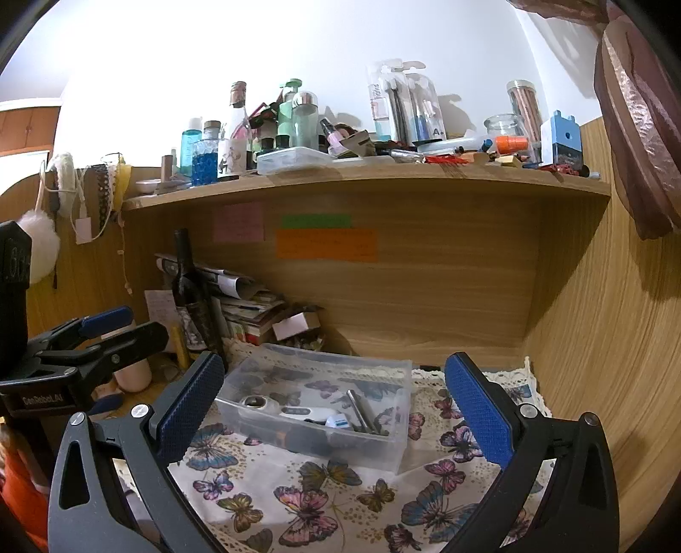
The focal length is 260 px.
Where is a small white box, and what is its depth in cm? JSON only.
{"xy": [299, 323], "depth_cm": 48.6}
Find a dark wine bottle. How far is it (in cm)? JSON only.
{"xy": [190, 290], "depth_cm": 41.3}
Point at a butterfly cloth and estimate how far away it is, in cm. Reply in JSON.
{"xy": [263, 498], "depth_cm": 22.0}
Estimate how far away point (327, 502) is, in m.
0.219
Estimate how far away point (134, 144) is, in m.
0.623
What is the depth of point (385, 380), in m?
0.442
